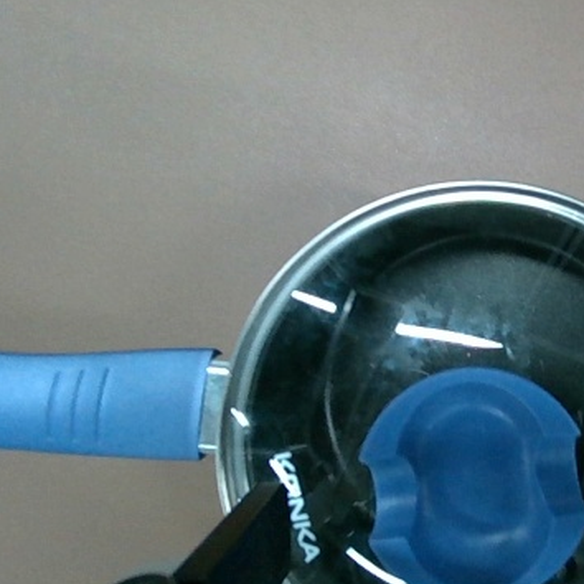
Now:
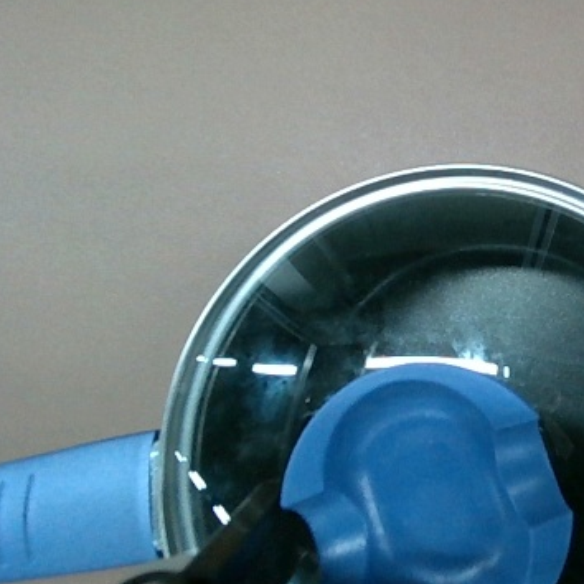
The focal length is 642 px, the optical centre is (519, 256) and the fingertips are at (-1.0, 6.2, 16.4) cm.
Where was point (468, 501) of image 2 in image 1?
[504, 484]
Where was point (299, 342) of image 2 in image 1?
[341, 286]
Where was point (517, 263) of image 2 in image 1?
[542, 258]
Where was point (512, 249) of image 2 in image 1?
[541, 246]
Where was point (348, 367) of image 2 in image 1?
[386, 326]
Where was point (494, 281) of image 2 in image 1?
[519, 270]
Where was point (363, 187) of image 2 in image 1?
[437, 189]
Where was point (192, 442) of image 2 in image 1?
[248, 369]
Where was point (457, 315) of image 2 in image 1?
[489, 300]
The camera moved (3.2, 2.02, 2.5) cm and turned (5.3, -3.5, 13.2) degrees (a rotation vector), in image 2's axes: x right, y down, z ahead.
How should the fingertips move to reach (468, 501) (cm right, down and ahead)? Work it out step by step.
In image 1: (504, 484)
Lens distortion: small
With the camera's turn undone = (504, 484) rotated by (-5.3, 3.5, -13.2) degrees = (605, 546)
Parallax in x = 605 - 468 = 137 px
Pixels from centre = 605 - 519 = 86 px
Depth = (focal length · move right - pixels from centre · move ahead) / parallax = (642 · 3.2 - 86 · 2.5) / 137 = (2054.4 - 215) / 137 = 1839.4 / 137 = 13.4 cm
Right of the camera = (x - centre x) · depth / focal length = (468 - 519) · 13.4 / 642 = -1.1 cm
Down from the camera = (y - centre y) · depth / focal length = (501 - 256) · 13.4 / 642 = 5.1 cm
Offset = (right, down, depth) - fingertips = (-1.1, 5.1, 13.4) - (-1.0, 6.2, 16.4) = (-0.1, -1.1, -3.0) cm
Between the fingers? maybe
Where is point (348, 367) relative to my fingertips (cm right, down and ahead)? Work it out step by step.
In image 1: (386, 326)
Lens distortion: small
With the camera's turn undone = (386, 326) rotated by (-5.3, 3.5, -13.2) degrees = (451, 410)
Parallax in x = 451 - 348 = 103 px
Pixels from centre = 451 - 519 = -68 px
Depth = (focal length · move right - pixels from centre · move ahead) / parallax = (642 · 3.2 - (-68) · 2.5) / 103 = (2054.4 - (-170)) / 103 = 2224.4 / 103 = 21.6 cm
Right of the camera = (x - centre x) · depth / focal length = (348 - 519) · 21.6 / 642 = -5.8 cm
Down from the camera = (y - centre y) · depth / focal length = (367 - 256) · 21.6 / 642 = 3.7 cm
Offset = (right, down, depth) - fingertips = (-5.8, 3.7, 21.6) - (-1.0, 6.2, 16.4) = (-4.8, -2.5, 5.2) cm
Between the fingers? no
